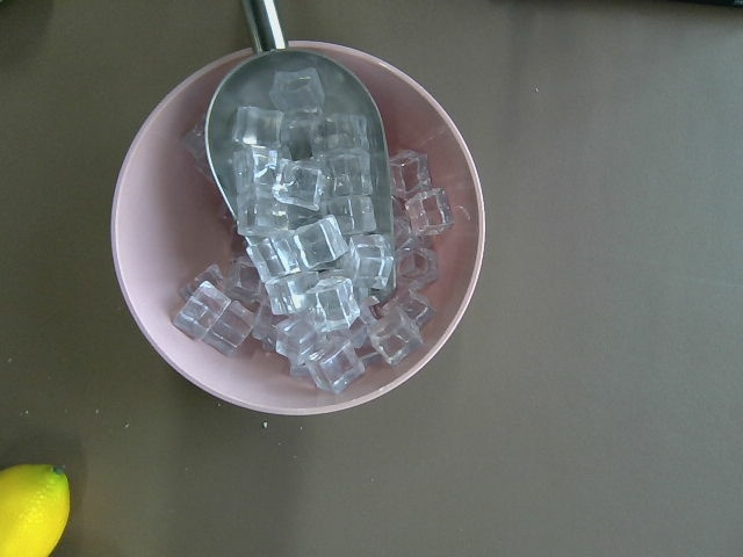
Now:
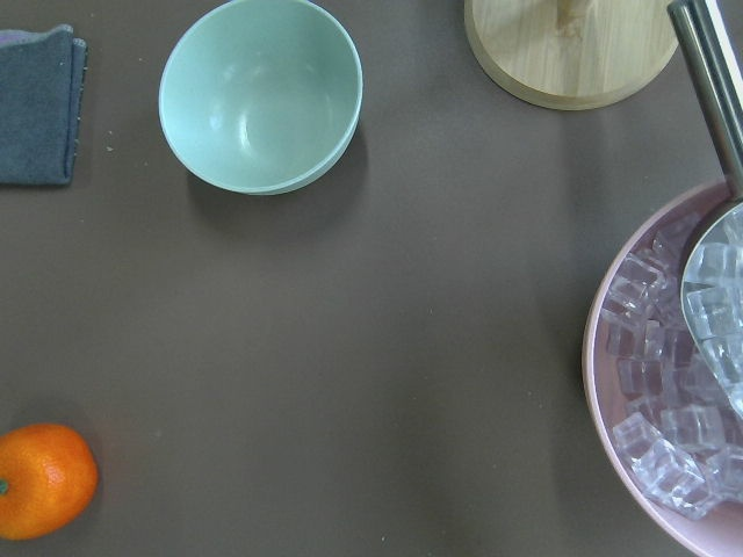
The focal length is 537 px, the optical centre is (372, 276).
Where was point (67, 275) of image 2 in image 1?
out of view
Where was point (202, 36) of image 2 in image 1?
out of view
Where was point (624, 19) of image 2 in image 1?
out of view
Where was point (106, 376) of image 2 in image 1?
out of view
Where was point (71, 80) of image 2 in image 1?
out of view
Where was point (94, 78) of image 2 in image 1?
out of view
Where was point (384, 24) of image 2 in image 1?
out of view
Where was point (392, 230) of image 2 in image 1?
[64, 79]
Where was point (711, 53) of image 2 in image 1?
out of view
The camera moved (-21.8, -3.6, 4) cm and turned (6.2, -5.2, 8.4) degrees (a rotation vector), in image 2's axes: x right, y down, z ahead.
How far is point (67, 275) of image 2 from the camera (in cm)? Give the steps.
Same point in image 1: out of view, so can't triangulate
Depth: about 40.7 cm
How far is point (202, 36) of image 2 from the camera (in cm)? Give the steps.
Same point in image 1: out of view, so can't triangulate
Depth: about 36.1 cm
